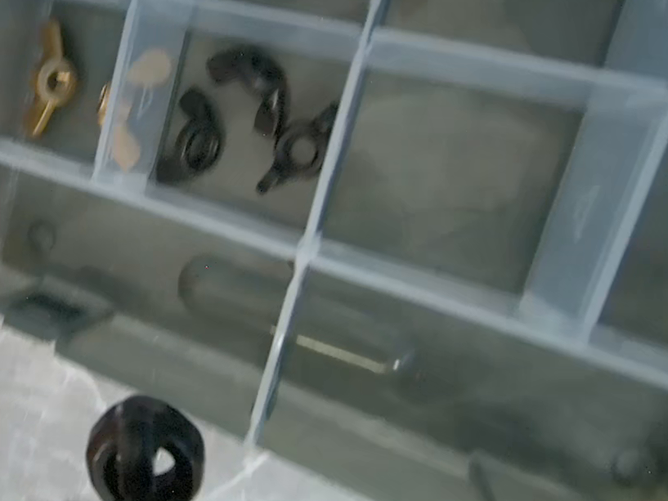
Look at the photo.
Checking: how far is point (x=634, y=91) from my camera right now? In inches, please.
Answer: Its depth is about 6.5 inches.
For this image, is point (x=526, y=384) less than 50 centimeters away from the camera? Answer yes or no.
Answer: Yes.
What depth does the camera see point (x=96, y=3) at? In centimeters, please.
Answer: Roughly 21.3 centimeters.
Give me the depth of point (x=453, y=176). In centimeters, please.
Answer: Around 22.2 centimeters.
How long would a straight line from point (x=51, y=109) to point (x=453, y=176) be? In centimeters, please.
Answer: It comes to 16.2 centimeters.
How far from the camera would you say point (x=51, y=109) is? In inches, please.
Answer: Point (x=51, y=109) sits about 8.4 inches away.
